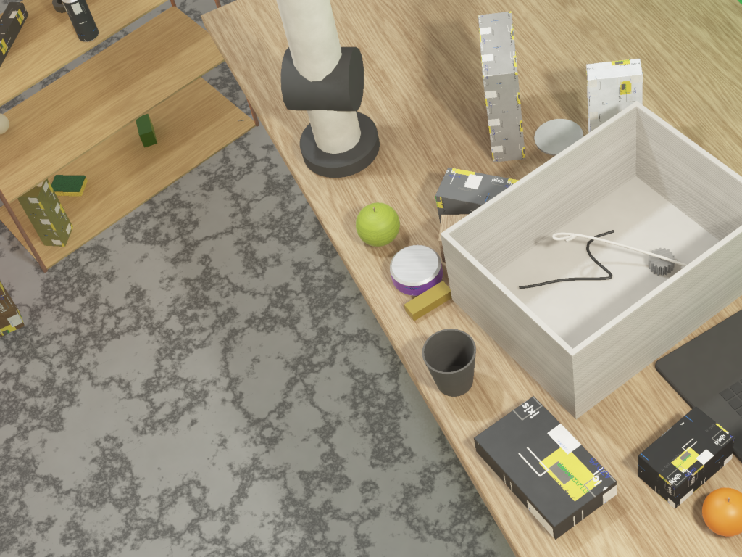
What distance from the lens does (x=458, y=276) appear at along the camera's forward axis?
1.97 m

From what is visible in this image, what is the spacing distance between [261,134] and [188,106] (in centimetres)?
27.5

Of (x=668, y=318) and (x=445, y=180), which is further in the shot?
(x=445, y=180)

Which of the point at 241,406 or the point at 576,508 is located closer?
the point at 576,508

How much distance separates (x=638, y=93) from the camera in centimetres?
210.0

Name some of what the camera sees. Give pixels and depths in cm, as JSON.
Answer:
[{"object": "gear", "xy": [660, 263], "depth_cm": 200.5}]

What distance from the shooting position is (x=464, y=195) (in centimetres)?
209.0

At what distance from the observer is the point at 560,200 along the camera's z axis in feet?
6.74

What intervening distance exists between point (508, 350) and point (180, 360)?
1.43 m

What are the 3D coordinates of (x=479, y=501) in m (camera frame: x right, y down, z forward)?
(0.243, 0.501, 2.844)

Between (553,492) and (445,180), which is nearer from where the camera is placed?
(553,492)

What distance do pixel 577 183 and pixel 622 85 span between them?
18.5cm

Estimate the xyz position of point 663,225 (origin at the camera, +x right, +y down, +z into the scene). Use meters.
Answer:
(0.480, -0.087, 2.078)

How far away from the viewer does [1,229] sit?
3600mm

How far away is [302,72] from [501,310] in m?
0.54

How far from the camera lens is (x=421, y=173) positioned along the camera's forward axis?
7.335 ft

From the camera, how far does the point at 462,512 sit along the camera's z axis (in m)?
2.83

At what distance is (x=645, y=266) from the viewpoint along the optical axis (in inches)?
80.03
